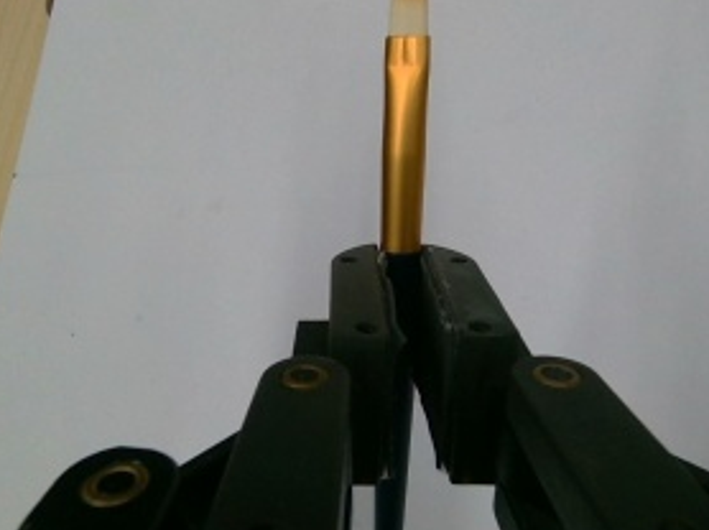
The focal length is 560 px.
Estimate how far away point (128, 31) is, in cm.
30.8
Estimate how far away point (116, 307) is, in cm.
26.5
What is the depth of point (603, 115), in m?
0.210
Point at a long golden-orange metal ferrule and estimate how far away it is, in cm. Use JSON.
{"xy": [404, 47], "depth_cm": 8.0}
